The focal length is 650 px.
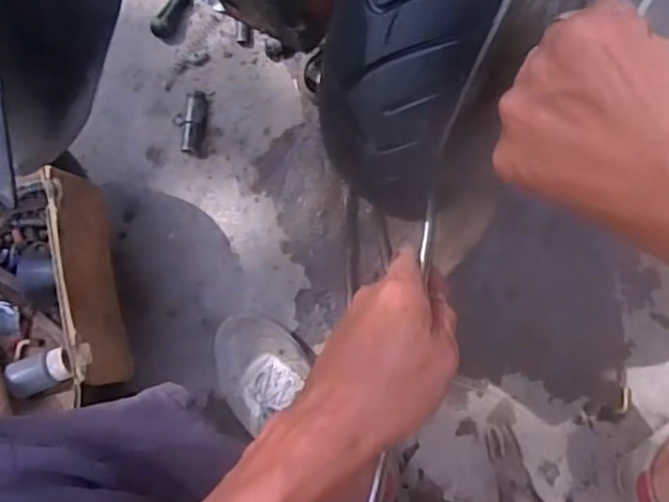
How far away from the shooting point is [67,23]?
308 millimetres

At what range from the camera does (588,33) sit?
24.3 centimetres

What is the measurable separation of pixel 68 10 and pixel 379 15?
0.142 meters

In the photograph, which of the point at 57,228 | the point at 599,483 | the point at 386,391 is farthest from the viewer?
the point at 599,483

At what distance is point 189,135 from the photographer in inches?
32.03

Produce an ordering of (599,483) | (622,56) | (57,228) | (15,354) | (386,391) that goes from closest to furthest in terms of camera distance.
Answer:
(622,56) → (386,391) → (57,228) → (599,483) → (15,354)

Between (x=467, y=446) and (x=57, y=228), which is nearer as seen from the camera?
(x=57, y=228)

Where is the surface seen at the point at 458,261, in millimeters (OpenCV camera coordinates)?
(148, 12, 756)

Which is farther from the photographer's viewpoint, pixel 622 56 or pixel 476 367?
pixel 476 367

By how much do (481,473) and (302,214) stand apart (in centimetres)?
36.5

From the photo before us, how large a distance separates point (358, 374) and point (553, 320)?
0.444 metres

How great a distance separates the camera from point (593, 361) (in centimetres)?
72.2

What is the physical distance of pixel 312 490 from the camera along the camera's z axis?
33.2cm

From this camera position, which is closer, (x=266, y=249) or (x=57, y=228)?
(x=57, y=228)

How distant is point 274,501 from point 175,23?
0.676 m

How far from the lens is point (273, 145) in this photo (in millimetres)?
799

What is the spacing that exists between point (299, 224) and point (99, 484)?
431mm

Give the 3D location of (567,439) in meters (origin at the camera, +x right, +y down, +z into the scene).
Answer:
(0.265, 0.214, 0.717)

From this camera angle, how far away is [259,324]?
0.751m

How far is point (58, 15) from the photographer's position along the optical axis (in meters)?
0.305

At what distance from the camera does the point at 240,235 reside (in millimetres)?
798

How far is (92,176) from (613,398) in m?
0.674

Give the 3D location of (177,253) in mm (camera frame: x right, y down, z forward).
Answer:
(-187, 3, 805)
